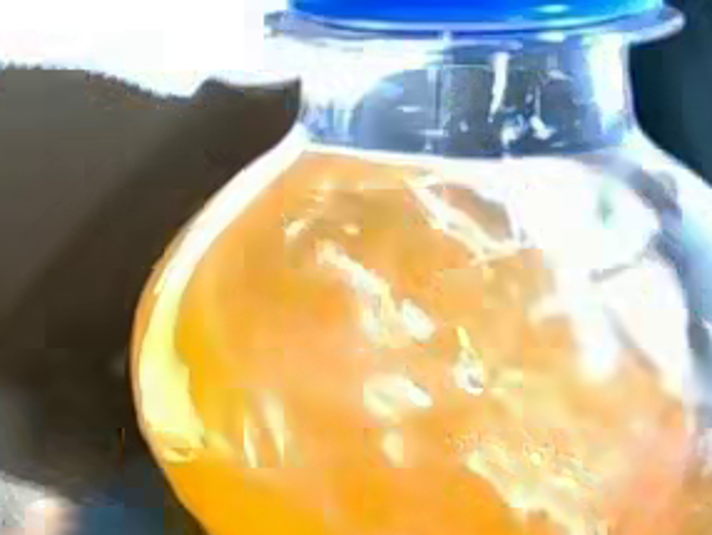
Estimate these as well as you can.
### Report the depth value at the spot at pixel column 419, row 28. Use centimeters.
6.5

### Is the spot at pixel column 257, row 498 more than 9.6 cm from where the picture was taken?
no

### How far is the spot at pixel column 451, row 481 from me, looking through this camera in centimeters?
6.7

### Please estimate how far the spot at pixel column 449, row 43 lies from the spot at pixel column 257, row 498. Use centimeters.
3.4

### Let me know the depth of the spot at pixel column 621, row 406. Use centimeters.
6.7

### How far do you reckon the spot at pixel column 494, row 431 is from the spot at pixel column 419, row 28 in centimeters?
2.7

